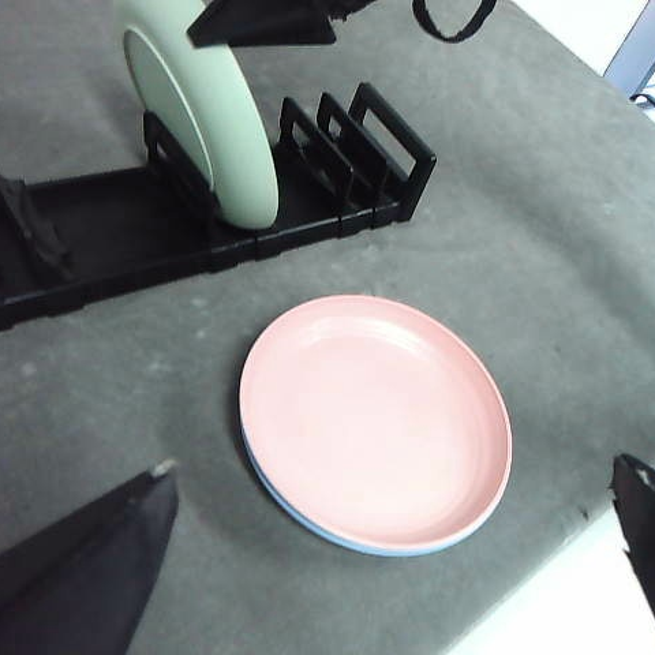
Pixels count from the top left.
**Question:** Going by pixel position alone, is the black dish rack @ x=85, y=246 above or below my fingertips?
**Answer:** Above

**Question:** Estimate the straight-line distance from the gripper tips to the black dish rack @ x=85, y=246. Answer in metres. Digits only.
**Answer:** 0.438

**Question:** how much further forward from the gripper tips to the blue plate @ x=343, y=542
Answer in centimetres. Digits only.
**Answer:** 20.2

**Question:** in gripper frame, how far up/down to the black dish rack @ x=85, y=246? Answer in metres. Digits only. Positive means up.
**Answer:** -0.037

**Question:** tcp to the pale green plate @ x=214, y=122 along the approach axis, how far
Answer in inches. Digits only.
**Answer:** 11.8

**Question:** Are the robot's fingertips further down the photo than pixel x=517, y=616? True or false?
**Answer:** False

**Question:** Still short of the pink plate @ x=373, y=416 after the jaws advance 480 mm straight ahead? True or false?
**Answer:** False

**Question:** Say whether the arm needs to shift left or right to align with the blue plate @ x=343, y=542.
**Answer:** left

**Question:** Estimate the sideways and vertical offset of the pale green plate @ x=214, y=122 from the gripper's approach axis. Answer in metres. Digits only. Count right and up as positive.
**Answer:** (-0.113, 0.056)

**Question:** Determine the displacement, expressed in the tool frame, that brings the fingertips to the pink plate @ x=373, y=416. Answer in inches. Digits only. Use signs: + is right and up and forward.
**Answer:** (-0.7, -6.1, 12.1)

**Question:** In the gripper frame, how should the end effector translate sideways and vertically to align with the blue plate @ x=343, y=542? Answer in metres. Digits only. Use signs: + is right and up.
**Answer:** (-0.033, -0.182)

